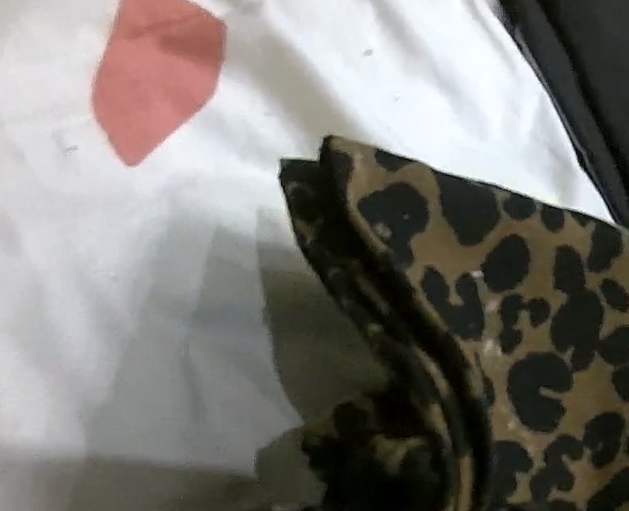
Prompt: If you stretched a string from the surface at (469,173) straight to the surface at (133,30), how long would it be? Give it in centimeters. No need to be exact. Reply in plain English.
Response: My estimate is 15 cm.

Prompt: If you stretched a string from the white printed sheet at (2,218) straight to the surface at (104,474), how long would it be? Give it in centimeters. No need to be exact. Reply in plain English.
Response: My estimate is 8 cm.

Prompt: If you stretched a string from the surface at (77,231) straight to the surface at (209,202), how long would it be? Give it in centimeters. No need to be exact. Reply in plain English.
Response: My estimate is 5 cm.

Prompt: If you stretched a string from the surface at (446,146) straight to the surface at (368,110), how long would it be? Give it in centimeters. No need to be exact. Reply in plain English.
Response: My estimate is 4 cm.

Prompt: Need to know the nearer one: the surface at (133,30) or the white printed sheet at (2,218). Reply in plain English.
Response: The white printed sheet at (2,218) is closest.

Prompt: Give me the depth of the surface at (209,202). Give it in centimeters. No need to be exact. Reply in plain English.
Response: Around 20 cm.

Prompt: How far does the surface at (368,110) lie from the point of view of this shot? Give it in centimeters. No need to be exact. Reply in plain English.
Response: Approximately 25 cm.

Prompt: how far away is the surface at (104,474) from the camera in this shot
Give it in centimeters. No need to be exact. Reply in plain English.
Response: I'd say 15 cm.

